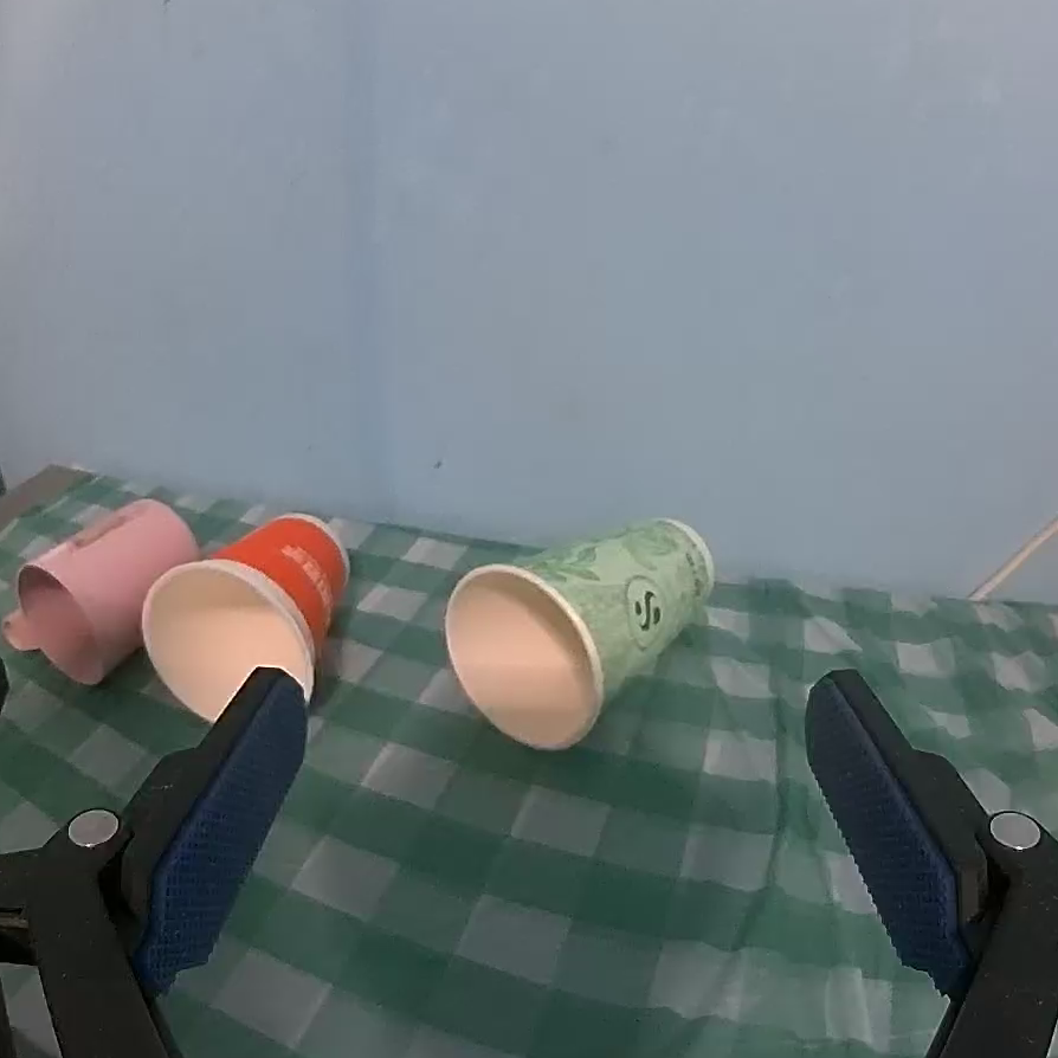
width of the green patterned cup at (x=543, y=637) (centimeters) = 6.7
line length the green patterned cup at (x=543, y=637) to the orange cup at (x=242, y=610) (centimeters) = 14.7
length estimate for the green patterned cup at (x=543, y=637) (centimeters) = 12.6
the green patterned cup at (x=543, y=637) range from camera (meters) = 0.321
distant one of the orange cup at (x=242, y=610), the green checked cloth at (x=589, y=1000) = orange cup
